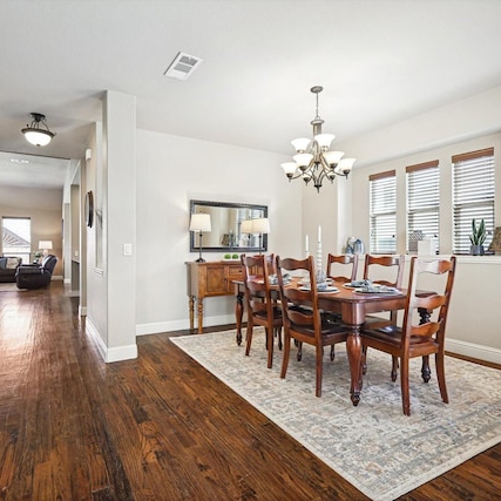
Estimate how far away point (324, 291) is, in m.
2.681
